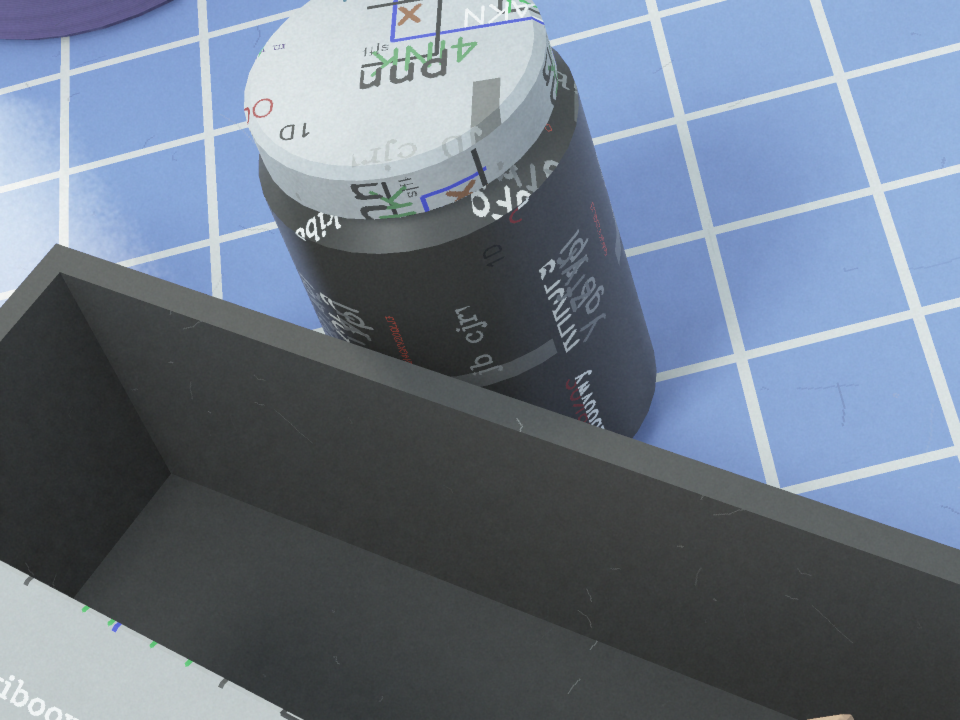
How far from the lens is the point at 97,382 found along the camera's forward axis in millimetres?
540

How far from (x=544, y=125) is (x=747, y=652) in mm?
112

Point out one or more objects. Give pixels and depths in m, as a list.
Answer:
- jar [451, 200]: 0.470 m

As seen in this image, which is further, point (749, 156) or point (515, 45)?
point (749, 156)

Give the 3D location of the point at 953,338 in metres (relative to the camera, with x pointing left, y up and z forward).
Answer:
(-0.107, 0.005, 0.545)

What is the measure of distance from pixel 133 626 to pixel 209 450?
4.3 centimetres

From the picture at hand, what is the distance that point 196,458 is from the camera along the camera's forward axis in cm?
55.7

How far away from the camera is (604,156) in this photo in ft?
2.003

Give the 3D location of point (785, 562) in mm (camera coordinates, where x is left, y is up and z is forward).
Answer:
(-56, -37, 440)

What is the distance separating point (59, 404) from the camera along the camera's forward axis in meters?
0.532

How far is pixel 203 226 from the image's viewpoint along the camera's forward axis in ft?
2.068

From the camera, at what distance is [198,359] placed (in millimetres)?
514

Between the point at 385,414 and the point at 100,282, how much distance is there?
74 millimetres

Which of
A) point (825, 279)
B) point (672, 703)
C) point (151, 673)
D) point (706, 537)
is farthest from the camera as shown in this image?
point (825, 279)

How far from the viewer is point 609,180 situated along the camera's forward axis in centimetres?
60.5

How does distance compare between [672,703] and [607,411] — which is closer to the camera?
[672,703]

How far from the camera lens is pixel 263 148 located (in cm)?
47.7
